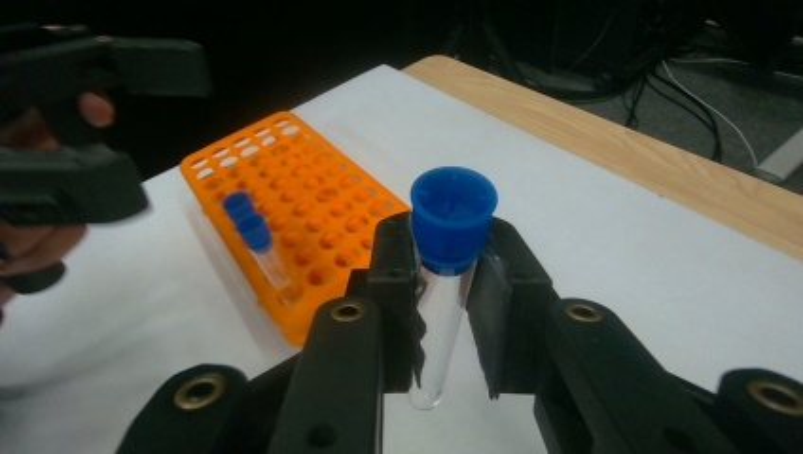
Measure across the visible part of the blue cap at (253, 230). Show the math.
Actual size: about 2.2 cm
Endpoints: (246, 216), (264, 251)
Apparent size = sqrt((264 - 246)^2 + (251 - 216)^2) = 39 px
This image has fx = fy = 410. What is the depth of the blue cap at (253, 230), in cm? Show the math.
Distance = focal length * actual size / apparent size = 410 * 2.2 / 39 = 23.1 cm
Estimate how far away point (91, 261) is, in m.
0.39
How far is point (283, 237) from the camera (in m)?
0.31
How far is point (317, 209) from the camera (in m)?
0.32
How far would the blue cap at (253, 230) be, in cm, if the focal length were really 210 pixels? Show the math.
Distance = focal length * actual size / apparent size = 210 * 2.2 / 39 = 11.8 cm
